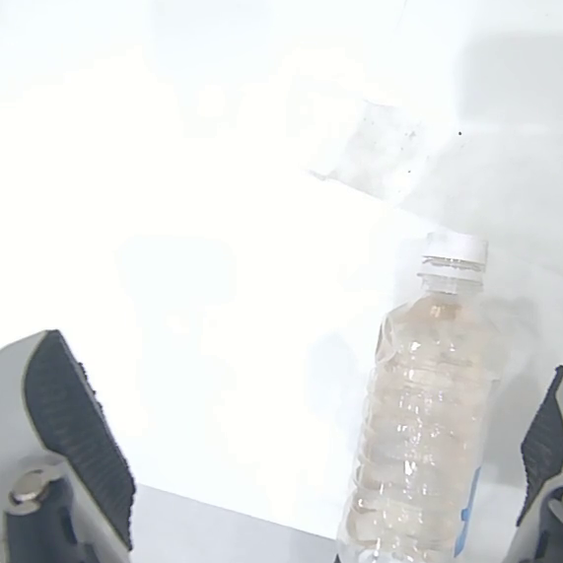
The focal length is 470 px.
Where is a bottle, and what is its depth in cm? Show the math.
Pixel: (427, 434)
Endpoints: (365, 403), (487, 431)
Size in the image = √((487 - 365)² + (431 - 403)²) = 125 px
Physical size ≈ 6.0 cm
Depth = focal length × physical size / size in the image = 470 × 6.0 / 125 = 22.6 cm
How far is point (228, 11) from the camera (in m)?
0.255
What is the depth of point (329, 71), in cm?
25.2
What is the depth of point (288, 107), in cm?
25.9
